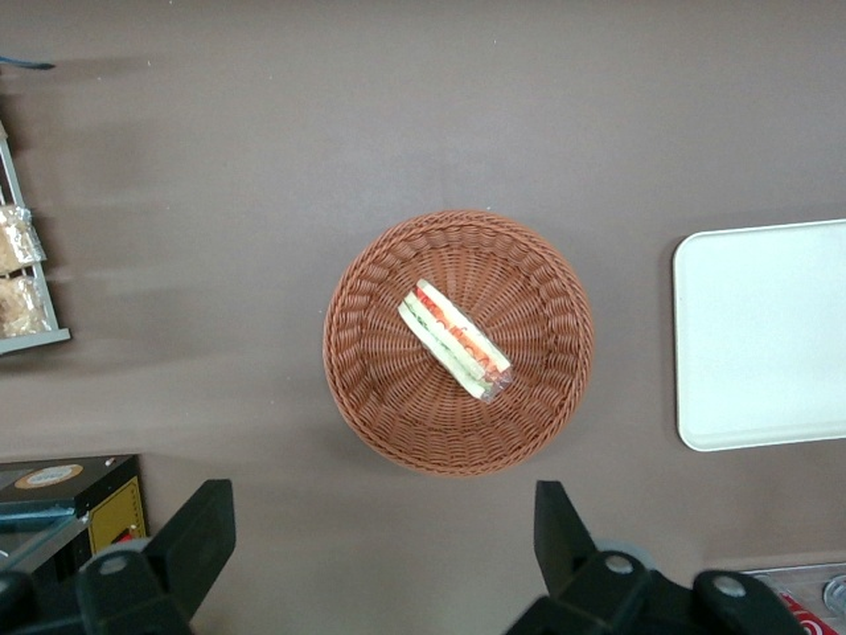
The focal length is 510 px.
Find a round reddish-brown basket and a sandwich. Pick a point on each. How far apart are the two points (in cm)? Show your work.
Round reddish-brown basket: pixel (358, 384), depth ≈ 58.7 cm
Sandwich: pixel (452, 341), depth ≈ 51.6 cm
Offset across the image ≈ 11.5 cm
Depth offset = 58.7 - 51.6 = 7.1 cm
Straight-line distance = sqrt(offset across the image^2 + depth offset^2) = sqrt(11.5^2 + 7.1^2) = 13.5 cm
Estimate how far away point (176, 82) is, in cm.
56.7
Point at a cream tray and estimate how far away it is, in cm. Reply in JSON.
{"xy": [767, 332], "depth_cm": 61.3}
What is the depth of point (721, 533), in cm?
64.5
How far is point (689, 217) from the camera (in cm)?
59.6
